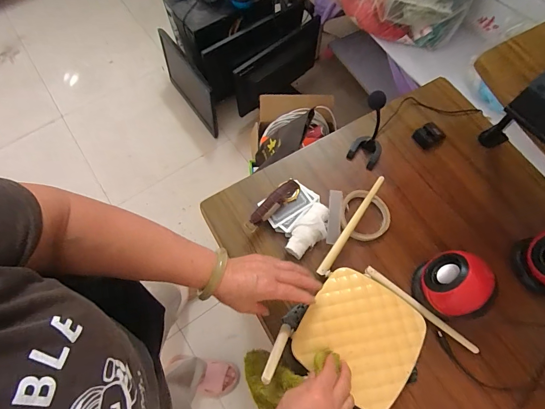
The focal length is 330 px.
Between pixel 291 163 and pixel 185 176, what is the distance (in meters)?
0.948

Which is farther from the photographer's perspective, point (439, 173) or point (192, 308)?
point (192, 308)

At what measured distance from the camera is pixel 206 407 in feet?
3.665

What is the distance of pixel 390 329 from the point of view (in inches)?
19.38

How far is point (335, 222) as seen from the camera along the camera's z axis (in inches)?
22.92

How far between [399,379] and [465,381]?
0.121 meters

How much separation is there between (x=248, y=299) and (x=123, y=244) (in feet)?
0.556

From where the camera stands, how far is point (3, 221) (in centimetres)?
25.2

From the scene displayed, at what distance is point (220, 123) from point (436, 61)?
98.5cm

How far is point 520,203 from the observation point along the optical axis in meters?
0.633

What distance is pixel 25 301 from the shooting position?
8.75 inches

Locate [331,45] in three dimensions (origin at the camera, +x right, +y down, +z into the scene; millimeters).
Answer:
(296, -800, 1648)

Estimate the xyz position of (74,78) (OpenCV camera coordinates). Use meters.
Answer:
(-1.374, -0.874, 2.283)

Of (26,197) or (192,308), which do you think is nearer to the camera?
(26,197)

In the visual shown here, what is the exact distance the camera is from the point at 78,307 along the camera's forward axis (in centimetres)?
25.9

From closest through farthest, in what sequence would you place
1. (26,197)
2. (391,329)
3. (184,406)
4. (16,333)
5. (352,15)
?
(16,333) < (26,197) < (391,329) < (184,406) < (352,15)

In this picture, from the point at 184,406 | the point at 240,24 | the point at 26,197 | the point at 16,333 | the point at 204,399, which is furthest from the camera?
the point at 240,24

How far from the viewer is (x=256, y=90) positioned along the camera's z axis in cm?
143.1

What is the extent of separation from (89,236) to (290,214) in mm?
325

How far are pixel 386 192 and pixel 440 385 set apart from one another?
12.86 inches

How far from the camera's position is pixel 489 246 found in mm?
581

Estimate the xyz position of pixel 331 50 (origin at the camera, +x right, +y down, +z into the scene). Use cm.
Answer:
(30.0, -78.5, 167.3)

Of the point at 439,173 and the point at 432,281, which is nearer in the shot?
the point at 432,281
